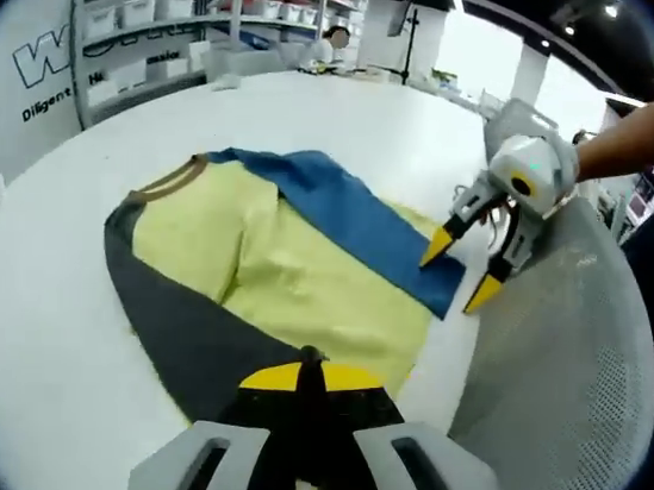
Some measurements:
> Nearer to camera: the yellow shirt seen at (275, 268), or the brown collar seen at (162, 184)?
The yellow shirt.
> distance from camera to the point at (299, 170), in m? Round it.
Roughly 0.34 m.
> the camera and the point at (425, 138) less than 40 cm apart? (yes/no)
No.
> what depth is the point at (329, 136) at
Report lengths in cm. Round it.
Roughly 50 cm.
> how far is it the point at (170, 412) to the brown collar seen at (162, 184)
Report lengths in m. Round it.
Roughly 0.31 m.
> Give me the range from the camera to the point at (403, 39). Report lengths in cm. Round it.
Roughly 354 cm.
